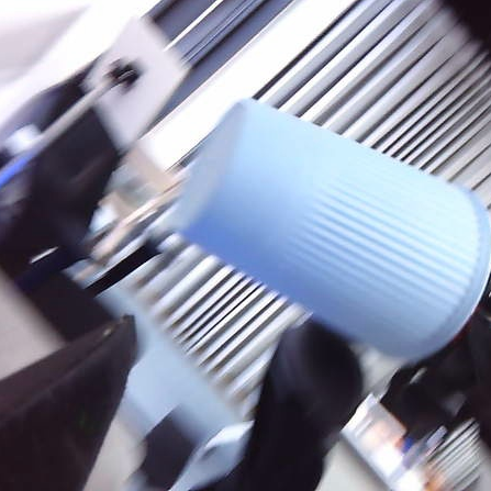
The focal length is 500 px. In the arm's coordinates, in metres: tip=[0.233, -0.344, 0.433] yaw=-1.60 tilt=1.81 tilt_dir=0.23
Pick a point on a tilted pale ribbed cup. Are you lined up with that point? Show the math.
Tilted pale ribbed cup: pixel (328, 229)
Spot straight below the gripper: below the image
Error right in the image ≈ -0.012 m
Error up in the image ≈ 0.050 m
Image right, in the arm's axes = (cos(yaw), sin(yaw)) = (cos(-1.60), sin(-1.60)) = (-0.029, -1.000)
Image up, in the arm's axes = (-sin(yaw), cos(yaw)) = (1.000, -0.029)
Move = error right * image right + error up * image up = -0.012 * (-0.029, -1.000) + 0.050 * (1.000, -0.029) = (0.050, 0.011) m
New position = tip + move = (0.233, -0.344) + (0.050, 0.011) = (0.283, -0.333) m
Length of the move = sqrt(0.050^2 + 0.011^2) = 0.051 m
Lined up (within 0.02 m)? 0.051 >= 0.02, so no
